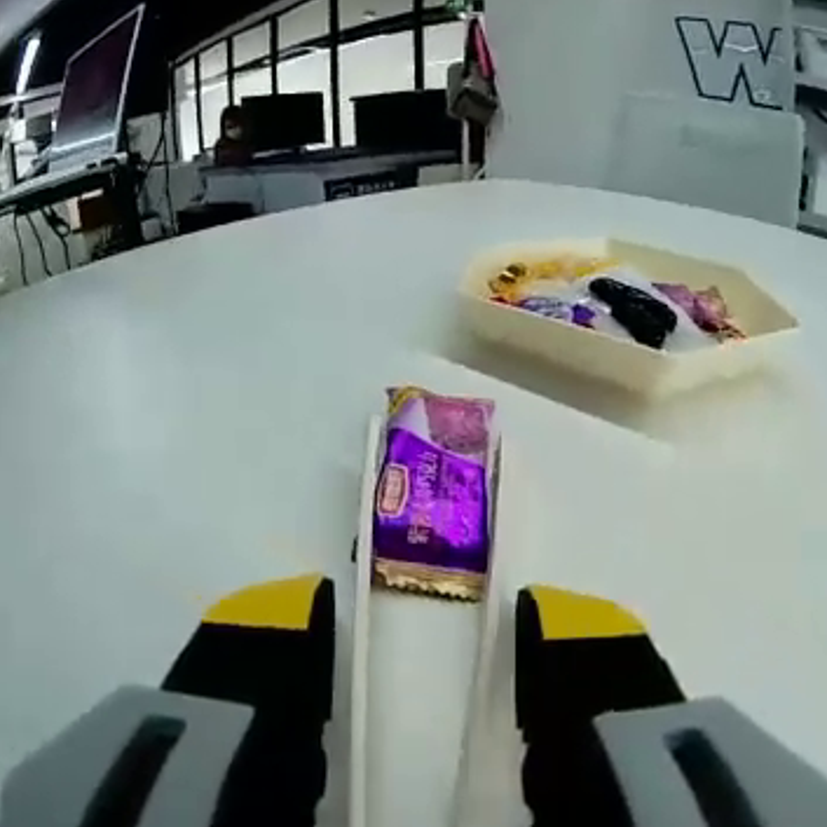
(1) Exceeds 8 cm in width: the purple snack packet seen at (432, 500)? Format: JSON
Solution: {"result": false}
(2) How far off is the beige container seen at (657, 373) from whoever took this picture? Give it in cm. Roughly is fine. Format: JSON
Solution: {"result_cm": 19}
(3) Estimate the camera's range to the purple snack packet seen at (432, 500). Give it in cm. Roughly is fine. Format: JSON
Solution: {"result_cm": 14}
